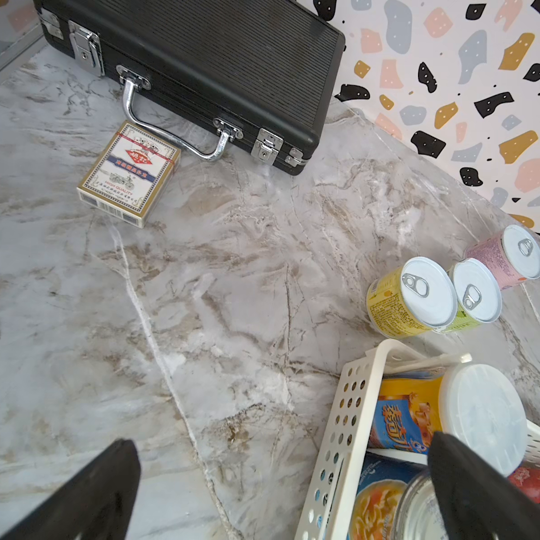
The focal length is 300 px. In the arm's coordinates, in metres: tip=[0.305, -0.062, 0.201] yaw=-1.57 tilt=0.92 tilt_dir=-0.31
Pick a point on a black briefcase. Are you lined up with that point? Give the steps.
Black briefcase: at (236, 62)
Spot straight below the gripper: (200, 428)
Offset right in the picture ≈ -0.005 m, after correcting for the viewing angle (in raw pixels, the point is right of the landing spot)
Offset up in the picture ≈ 0.336 m
Picture right, in the arm's axes = (cos(yaw), sin(yaw)) = (cos(-1.57), sin(-1.57)) = (0.001, -1.000)
Picture up, in the arm's axes = (-sin(yaw), cos(yaw)) = (1.000, 0.001)
Move = offset right × picture right + offset up × picture up = -0.005 × (0.001, -1.000) + 0.336 × (1.000, 0.001) = (0.336, 0.005) m
Goal = tip + move = (0.305, -0.062) + (0.336, 0.005) = (0.641, -0.057) m
Distance to move = √(0.336² + 0.005²) = 0.336 m
Lined up (within 0.02 m)? 0.336 ≥ 0.02, so no
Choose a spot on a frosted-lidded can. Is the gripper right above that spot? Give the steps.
Frosted-lidded can: at (510, 254)
Spot straight below the gripper: (200, 428)
Offset right in the picture ≈ 0.370 m
Offset up in the picture ≈ 0.192 m
Picture right, in the arm's axes = (cos(yaw), sin(yaw)) = (cos(-1.57), sin(-1.57)) = (0.001, -1.000)
Picture up, in the arm's axes = (-sin(yaw), cos(yaw)) = (1.000, 0.001)
Move = offset right × picture right + offset up × picture up = 0.370 × (0.001, -1.000) + 0.192 × (1.000, 0.001) = (0.192, -0.370) m
Goal = tip + move = (0.305, -0.062) + (0.192, -0.370) = (0.497, -0.432) m
Distance to move = √(0.192² + (-0.370)²) = 0.417 m
Lined up (within 0.02 m)? 0.417 ≥ 0.02, so no
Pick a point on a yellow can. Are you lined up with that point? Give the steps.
Yellow can: at (413, 297)
Spot straight below the gripper: (200, 428)
Offset right in the picture ≈ 0.195 m
Offset up in the picture ≈ 0.114 m
Picture right, in the arm's axes = (cos(yaw), sin(yaw)) = (cos(-1.57), sin(-1.57)) = (0.001, -1.000)
Picture up, in the arm's axes = (-sin(yaw), cos(yaw)) = (1.000, 0.001)
Move = offset right × picture right + offset up × picture up = 0.195 × (0.001, -1.000) + 0.114 × (1.000, 0.001) = (0.114, -0.195) m
Goal = tip + move = (0.305, -0.062) + (0.114, -0.195) = (0.419, -0.257) m
Distance to move = √(0.114² + (-0.195)²) = 0.226 m
Lined up (within 0.02 m)? 0.226 ≥ 0.02, so no
